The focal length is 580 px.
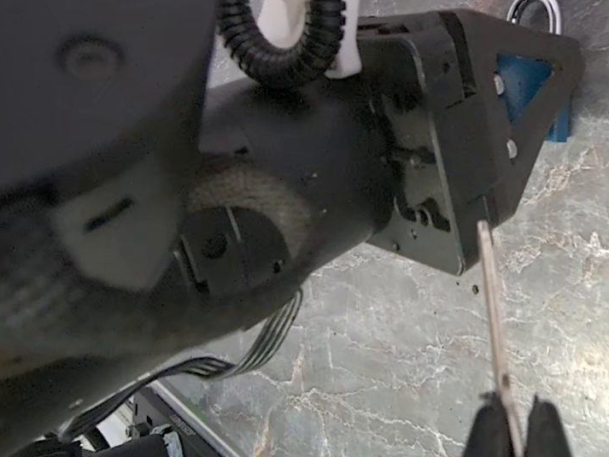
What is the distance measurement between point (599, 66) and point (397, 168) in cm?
10.6

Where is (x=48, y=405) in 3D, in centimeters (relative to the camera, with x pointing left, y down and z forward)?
(3.7, 2.5, 11.9)

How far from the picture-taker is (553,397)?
9.57 inches

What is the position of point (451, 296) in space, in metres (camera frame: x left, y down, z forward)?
(-0.073, 0.033, 0.294)

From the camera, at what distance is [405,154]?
0.162m

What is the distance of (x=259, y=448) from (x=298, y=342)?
95 mm

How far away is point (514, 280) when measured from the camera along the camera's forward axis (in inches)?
10.07

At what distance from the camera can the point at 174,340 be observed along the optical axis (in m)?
0.124

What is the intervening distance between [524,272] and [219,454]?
35.6 cm

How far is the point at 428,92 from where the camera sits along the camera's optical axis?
14.4 cm

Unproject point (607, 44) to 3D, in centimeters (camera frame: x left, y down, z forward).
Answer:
(-11.7, -6.7, 20.1)

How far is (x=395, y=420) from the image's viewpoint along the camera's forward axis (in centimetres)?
34.0

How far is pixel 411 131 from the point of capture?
15.5 centimetres

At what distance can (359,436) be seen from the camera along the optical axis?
0.372 metres

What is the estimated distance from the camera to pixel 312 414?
1.365 feet
